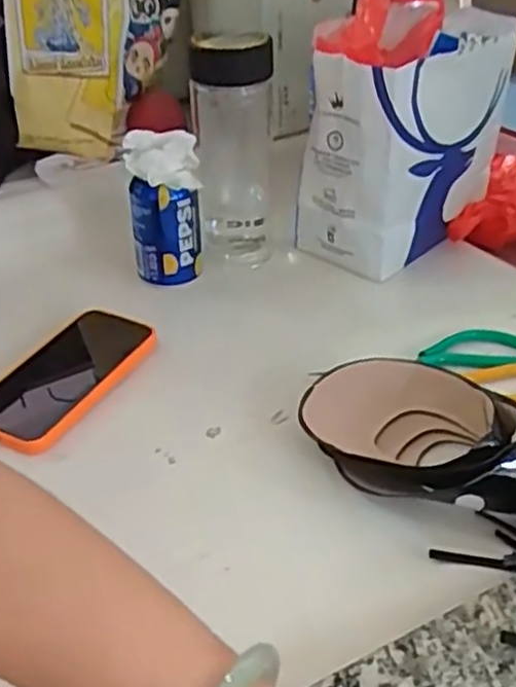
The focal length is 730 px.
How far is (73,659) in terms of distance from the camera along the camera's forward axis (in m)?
0.259

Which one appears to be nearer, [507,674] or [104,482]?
[507,674]

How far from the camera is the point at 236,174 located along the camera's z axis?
0.781 m

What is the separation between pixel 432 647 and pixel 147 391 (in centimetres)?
31.0

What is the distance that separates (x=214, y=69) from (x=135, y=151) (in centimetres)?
10.2

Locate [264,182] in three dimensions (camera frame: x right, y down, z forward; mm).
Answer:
(7, -171, 789)

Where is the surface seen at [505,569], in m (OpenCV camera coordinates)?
(0.151, 0.138, 0.440)

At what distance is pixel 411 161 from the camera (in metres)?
0.699

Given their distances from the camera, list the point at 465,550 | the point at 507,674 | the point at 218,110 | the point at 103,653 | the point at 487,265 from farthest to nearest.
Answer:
the point at 487,265
the point at 218,110
the point at 465,550
the point at 507,674
the point at 103,653

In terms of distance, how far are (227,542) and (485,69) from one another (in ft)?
1.674

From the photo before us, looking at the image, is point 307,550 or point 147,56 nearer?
point 307,550

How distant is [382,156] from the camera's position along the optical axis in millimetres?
682

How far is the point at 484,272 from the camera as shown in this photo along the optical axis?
758 millimetres

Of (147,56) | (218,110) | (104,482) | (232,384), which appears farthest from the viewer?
(147,56)

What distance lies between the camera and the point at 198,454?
0.550m

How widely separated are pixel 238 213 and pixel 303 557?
1.417 ft

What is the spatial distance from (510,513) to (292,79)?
625mm

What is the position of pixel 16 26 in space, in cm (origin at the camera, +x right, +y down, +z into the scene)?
(-24.5, -32.2, 76.1)

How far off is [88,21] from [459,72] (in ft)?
1.246

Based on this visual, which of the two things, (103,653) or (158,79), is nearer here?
(103,653)

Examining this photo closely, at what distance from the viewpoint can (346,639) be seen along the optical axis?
1.310 feet

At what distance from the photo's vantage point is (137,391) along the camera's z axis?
23.71 inches

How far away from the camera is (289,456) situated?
0.552 meters
